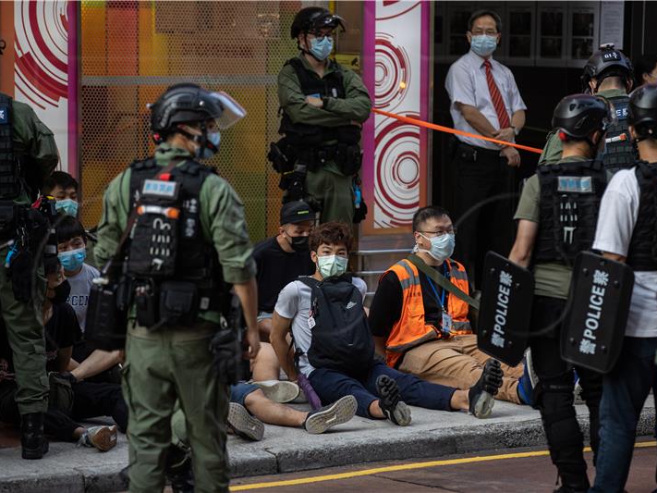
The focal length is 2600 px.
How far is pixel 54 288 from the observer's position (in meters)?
15.0

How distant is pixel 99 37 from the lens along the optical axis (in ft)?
63.9

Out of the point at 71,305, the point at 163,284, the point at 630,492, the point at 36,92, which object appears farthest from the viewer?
the point at 36,92

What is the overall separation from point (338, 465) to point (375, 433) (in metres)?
0.63

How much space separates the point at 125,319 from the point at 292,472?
3213 millimetres

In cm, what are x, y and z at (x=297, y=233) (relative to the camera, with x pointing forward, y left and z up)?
(1779, 21, 9)

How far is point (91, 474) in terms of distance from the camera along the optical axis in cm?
1328

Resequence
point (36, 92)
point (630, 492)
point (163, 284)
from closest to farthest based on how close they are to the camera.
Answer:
point (163, 284) < point (630, 492) < point (36, 92)

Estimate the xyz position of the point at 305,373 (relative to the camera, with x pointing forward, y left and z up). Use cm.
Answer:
(1635, 15, -80)

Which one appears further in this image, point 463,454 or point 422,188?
point 422,188

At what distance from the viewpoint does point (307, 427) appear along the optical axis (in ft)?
49.3

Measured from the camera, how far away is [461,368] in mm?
17021

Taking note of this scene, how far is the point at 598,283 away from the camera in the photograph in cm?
1173

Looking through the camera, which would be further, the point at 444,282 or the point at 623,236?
the point at 444,282

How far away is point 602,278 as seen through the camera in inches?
460

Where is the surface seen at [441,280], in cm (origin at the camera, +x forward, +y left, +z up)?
(1745, -76, -23)

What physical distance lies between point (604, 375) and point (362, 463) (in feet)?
9.73

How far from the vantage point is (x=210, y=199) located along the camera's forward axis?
10900 millimetres

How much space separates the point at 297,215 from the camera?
1773 cm

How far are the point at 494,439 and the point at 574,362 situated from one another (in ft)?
11.8

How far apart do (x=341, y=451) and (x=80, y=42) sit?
5.72 meters

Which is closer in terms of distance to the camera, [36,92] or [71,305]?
[71,305]

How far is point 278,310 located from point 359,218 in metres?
3.86
